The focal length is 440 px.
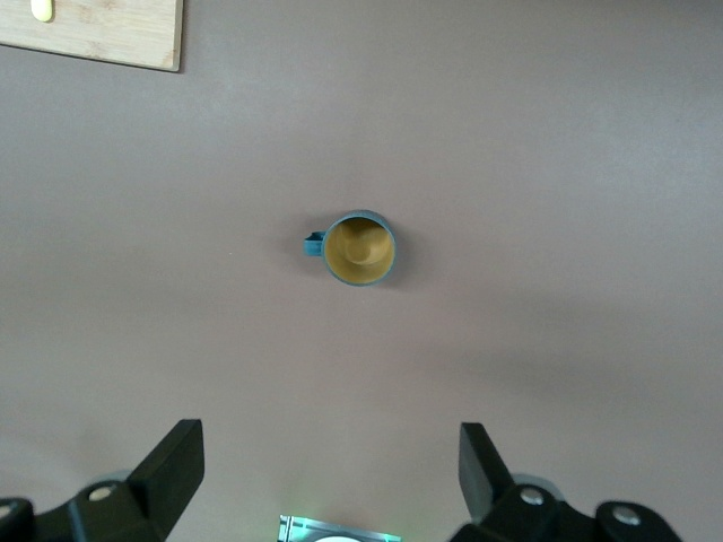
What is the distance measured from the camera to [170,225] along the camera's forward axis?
1.948 feet

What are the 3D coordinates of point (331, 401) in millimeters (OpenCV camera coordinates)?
(-48, 189, 641)

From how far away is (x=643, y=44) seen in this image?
51.0 cm

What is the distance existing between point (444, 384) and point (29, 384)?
2.065ft

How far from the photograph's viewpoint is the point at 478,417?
2.074ft

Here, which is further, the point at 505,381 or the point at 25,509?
the point at 505,381

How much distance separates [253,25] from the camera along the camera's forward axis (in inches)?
20.85

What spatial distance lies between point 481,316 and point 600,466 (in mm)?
297

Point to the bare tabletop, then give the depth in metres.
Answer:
[566,171], 0.547 metres

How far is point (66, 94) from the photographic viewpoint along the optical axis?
0.56m

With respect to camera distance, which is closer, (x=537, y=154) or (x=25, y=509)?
(x=25, y=509)

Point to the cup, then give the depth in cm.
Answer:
(358, 250), 57.9 cm

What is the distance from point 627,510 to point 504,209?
0.50 meters

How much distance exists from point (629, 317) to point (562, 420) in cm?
17.4

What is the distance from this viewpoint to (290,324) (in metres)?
0.62

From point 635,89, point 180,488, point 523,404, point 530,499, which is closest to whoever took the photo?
point 530,499

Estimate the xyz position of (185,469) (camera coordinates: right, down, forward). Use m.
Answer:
(-0.056, 0.061, 0.136)

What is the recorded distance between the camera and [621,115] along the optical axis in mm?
528

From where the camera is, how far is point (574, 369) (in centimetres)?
60.7
